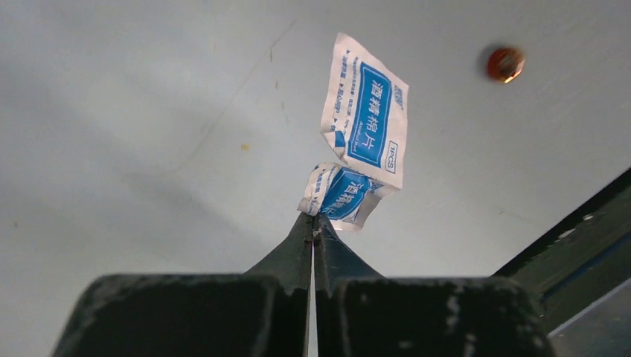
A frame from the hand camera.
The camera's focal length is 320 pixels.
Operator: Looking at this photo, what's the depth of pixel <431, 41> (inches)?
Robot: 9.0
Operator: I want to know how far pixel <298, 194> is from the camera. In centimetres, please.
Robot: 26.4
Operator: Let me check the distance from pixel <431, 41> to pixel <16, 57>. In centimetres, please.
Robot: 27.3
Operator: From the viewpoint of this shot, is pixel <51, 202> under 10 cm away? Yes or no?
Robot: No
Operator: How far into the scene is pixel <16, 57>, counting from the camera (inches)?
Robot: 7.8
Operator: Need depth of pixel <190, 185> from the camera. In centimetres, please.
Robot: 24.8
